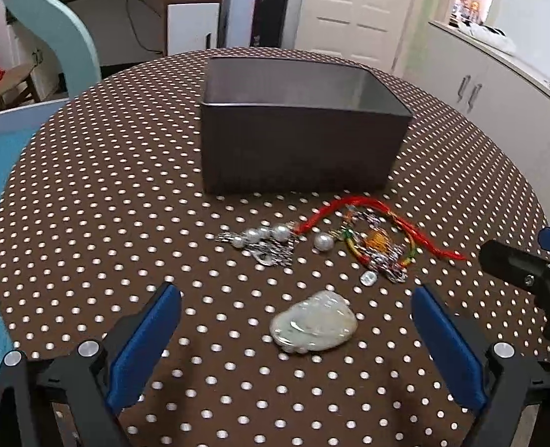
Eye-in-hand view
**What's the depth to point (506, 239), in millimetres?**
~212 mm

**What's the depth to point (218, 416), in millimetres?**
~117 mm

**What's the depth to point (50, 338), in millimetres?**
~124 mm

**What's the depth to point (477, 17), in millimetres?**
~3168 mm

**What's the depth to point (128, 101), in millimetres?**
~295 mm

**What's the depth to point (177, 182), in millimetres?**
~217 mm

